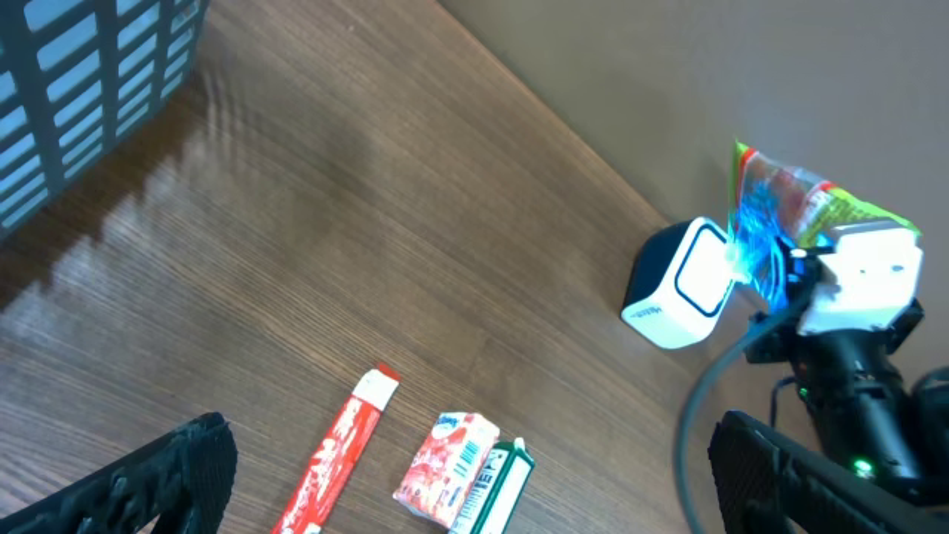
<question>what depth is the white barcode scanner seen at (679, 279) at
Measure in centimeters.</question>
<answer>48.8 cm or so.</answer>
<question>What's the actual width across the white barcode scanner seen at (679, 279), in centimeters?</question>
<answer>10.1 cm or so.</answer>
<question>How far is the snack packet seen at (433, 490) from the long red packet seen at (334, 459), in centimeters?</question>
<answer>Close to 7.1 cm.</answer>
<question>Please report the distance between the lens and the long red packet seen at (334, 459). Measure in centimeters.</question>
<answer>I'd say 32.8 cm.</answer>
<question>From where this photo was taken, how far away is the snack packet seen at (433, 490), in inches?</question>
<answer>Roughly 12.6 in from the viewpoint.</answer>
